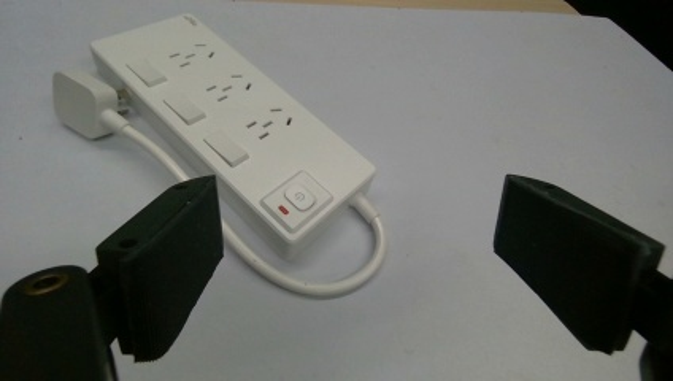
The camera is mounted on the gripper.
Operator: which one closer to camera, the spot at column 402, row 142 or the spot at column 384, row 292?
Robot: The spot at column 384, row 292.
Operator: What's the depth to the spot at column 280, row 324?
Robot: 190 mm.
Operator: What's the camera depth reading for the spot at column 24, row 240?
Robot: 186 mm.
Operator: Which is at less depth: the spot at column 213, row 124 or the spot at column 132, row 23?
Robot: The spot at column 213, row 124.
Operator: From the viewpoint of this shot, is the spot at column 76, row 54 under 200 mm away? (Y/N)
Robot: N.
